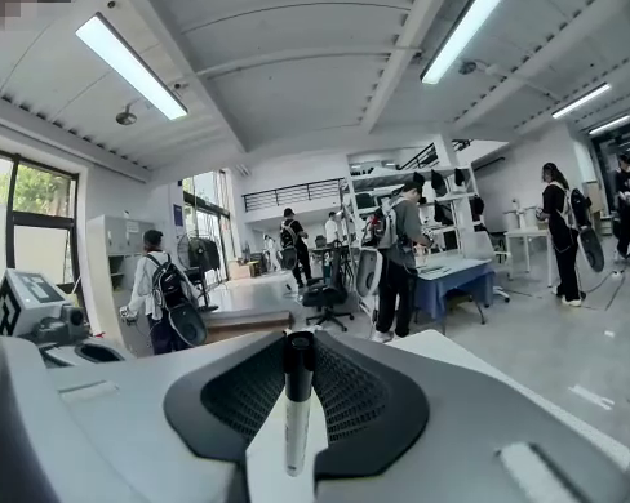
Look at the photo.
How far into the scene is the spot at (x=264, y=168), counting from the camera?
I'd estimate 191.1 in.
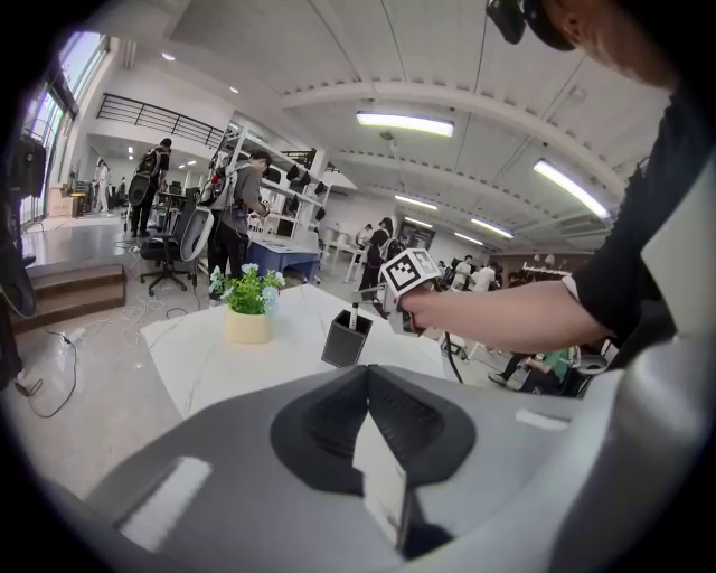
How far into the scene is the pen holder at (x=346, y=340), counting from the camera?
I'd estimate 14.5 in.
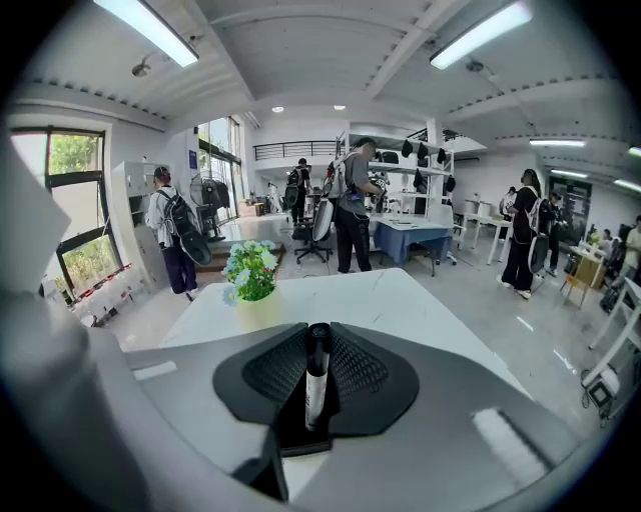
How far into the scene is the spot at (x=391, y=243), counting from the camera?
I'd estimate 65.0 in.
